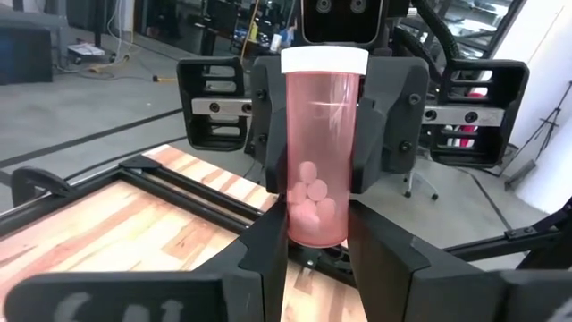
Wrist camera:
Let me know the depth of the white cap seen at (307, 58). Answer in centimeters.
8.7
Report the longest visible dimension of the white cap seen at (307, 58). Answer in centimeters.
2.7
